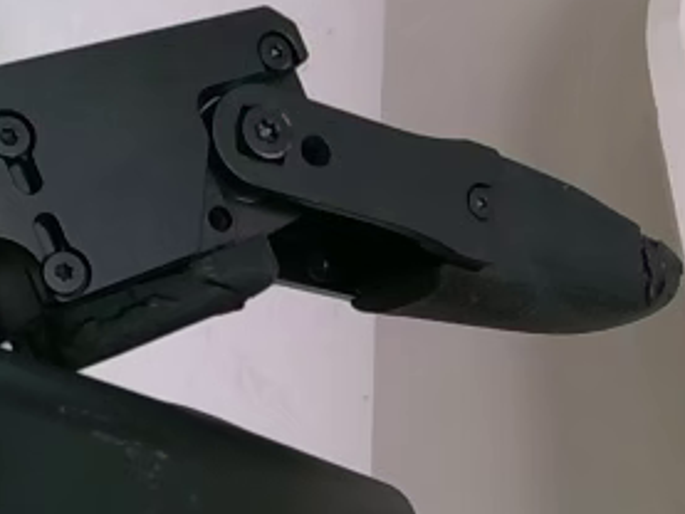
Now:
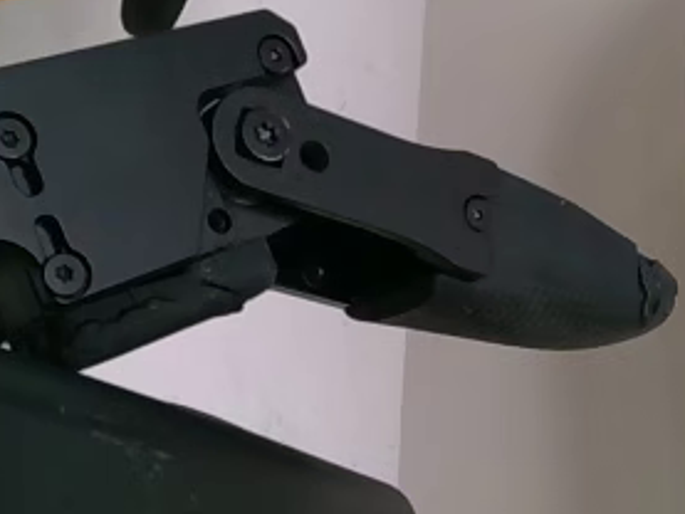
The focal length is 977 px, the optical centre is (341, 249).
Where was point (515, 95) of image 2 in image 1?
[480, 56]
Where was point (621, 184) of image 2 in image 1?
[586, 140]
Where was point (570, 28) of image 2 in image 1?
out of view
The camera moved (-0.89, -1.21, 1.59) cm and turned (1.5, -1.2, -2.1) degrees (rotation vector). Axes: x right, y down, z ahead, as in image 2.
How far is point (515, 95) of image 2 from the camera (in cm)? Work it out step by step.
Match in image 1: (480, 56)
Lens distortion: small
Without the rotation = (480, 56) rotated by (-1.5, 1.2, 2.1) degrees = (507, 87)
Parallax in x = 507 − 515 = -8 px, too small to triangulate
Estimated depth ≈ 121.6 cm
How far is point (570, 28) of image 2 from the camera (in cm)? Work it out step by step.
Match in image 1: out of view, so can't triangulate
Estimated depth ≈ 124.3 cm
